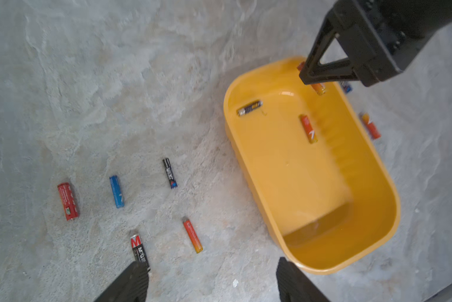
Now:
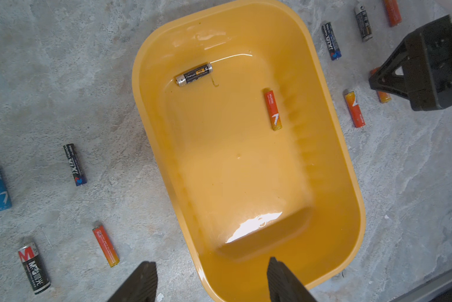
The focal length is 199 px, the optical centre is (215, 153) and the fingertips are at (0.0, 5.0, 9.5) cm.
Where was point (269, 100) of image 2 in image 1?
[305, 122]
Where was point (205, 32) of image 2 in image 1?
[259, 80]
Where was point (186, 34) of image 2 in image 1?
[250, 81]
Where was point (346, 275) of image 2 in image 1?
[393, 264]
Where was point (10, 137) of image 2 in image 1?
[125, 156]
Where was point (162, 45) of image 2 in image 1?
[236, 88]
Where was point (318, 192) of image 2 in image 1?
[354, 188]
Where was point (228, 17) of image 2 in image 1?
[275, 69]
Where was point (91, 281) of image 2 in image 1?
[180, 267]
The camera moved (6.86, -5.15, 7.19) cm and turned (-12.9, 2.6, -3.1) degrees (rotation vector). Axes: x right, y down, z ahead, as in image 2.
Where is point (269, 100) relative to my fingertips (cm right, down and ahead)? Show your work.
In image 1: (305, 122)
Lens distortion: small
Without the rotation = (305, 122) rotated by (12.9, -2.6, 3.1) degrees = (302, 80)
Parallax in x = 302 − 269 = 33 px
Pixels from centre = 302 − 215 = 87 px
Depth = (focal length × move right − pixels from centre × move ahead) / parallax = (199 × 6.86 − 87 × 7.19) / 33 = (1365.14 − 625.53) / 33 = 739.61 / 33 = 22.4 cm
Right of the camera ≈ 6.2 cm
Down from the camera ≈ -5.6 cm
From the fingertips = (right, down, depth) − fingertips = (6.2, -5.6, 22.4) − (0.0, 5.0, 9.5) = (6.2, -10.6, 12.9) cm
Would the fingertips close on that exact spot? no
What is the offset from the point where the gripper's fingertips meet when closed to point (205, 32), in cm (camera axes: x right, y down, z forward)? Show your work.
In image 1: (259, 80)
Lens distortion: small
Without the rotation = (259, 80) rotated by (12.9, -2.6, 3.1) degrees = (260, 27)
Parallax in x = 260 − 205 = 55 px
Pixels from centre = 260 − 215 = 45 px
Depth = (focal length × move right − pixels from centre × move ahead) / parallax = (199 × 6.86 − 45 × 7.19) / 55 = (1365.14 − 323.55) / 55 = 1041.59 / 55 = 18.9 cm
Right of the camera ≈ -1.0 cm
Down from the camera ≈ -10.8 cm
From the fingertips = (right, down, depth) − fingertips = (-1.0, -10.8, 18.9) − (0.0, 5.0, 9.5) = (-1.0, -15.8, 9.4) cm
Would the fingertips close on that exact spot? no
